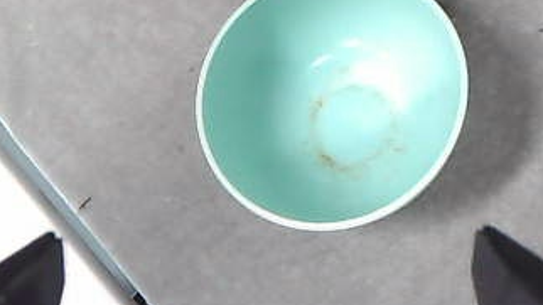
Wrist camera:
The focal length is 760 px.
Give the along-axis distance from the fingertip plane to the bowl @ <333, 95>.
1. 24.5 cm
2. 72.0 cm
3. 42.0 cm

1.

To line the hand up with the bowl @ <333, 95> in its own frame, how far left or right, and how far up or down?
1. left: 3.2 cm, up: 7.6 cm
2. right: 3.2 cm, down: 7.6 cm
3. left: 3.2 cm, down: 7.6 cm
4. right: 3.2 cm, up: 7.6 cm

2.

